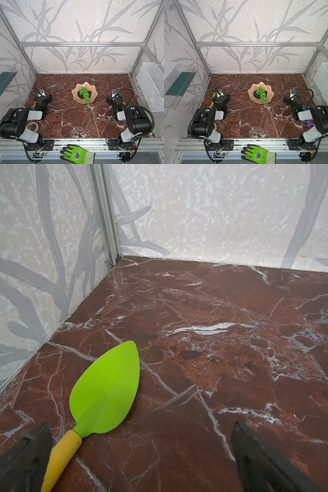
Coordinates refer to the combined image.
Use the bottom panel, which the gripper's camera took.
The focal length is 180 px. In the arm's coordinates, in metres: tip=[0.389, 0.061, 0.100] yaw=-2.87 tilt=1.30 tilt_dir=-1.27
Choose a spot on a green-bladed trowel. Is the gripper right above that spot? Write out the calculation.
Green-bladed trowel: at (107, 388)
Going straight down, the gripper lands at: (150, 477)
Error right in the picture: about -0.045 m
Error up in the picture: about 0.075 m
Picture right, in the arm's axes = (cos(yaw), sin(yaw)) = (cos(-2.87), sin(-2.87)) = (-0.963, -0.268)
Picture up, in the arm's axes = (-sin(yaw), cos(yaw)) = (0.268, -0.963)
Move = error right * picture right + error up * picture up = -0.045 * (-0.963, -0.268) + 0.075 * (0.268, -0.963) = (0.063, -0.060) m
New position = tip + move = (0.389, 0.061) + (0.063, -0.060) = (0.452, 0.001) m
Distance to move = sqrt(0.063^2 + (-0.060)^2) = 0.087 m
Lined up (within 0.02 m)? 0.087 >= 0.02, so no
